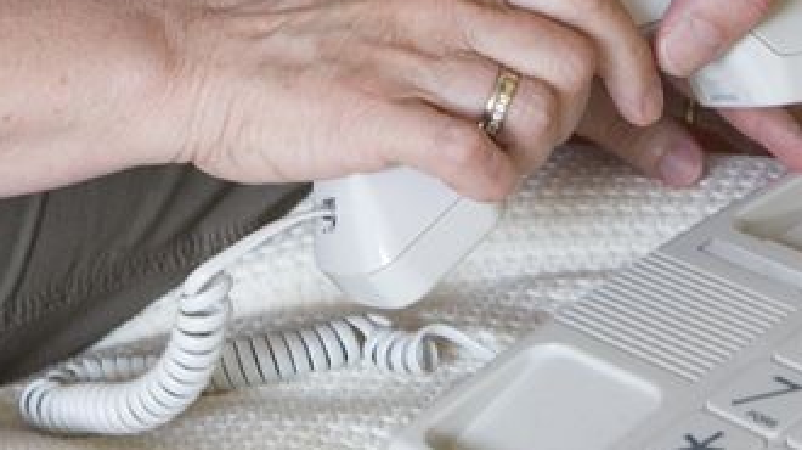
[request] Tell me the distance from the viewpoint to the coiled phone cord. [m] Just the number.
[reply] 1.23
